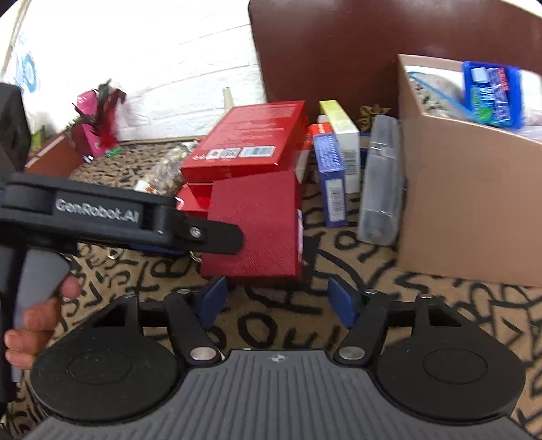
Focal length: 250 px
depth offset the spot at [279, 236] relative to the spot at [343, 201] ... -2.8 centimetres
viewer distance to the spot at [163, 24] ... 35.0 centimetres
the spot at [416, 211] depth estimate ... 13.1 centimetres
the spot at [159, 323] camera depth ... 8.1 centimetres
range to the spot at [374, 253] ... 18.6 centimetres
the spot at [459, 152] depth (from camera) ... 9.5 centimetres
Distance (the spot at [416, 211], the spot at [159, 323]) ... 14.0 centimetres
